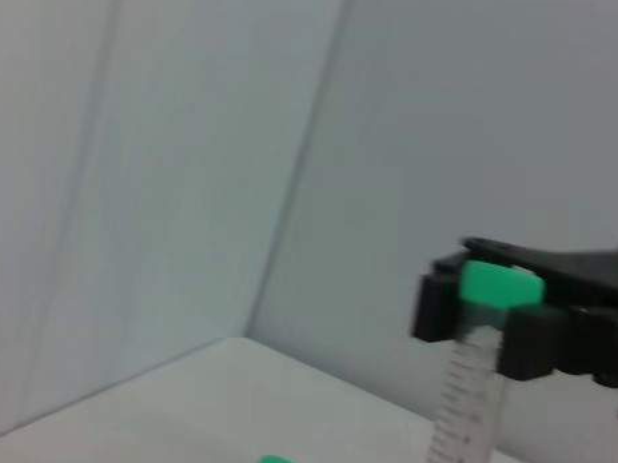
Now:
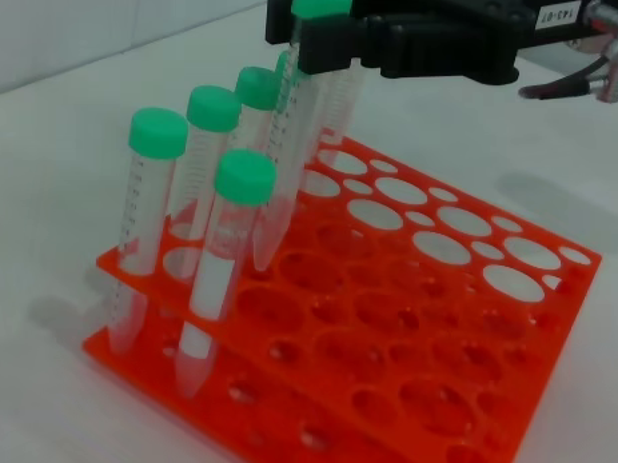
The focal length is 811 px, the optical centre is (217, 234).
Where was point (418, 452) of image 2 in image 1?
out of view
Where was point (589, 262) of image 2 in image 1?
out of view
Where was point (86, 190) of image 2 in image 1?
out of view
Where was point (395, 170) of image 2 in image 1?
out of view
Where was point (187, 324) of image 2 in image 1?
out of view
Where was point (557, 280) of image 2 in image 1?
out of view
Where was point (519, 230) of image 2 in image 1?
out of view
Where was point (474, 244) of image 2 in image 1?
out of view
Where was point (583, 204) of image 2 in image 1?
out of view
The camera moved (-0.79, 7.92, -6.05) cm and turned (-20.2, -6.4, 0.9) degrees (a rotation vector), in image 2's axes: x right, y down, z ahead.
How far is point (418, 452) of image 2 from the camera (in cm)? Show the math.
In image 1: out of view, so can't triangulate
Estimated depth ≈ 27.5 cm
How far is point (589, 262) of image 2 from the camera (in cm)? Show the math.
In image 1: out of view, so can't triangulate
Estimated depth ≈ 41.4 cm
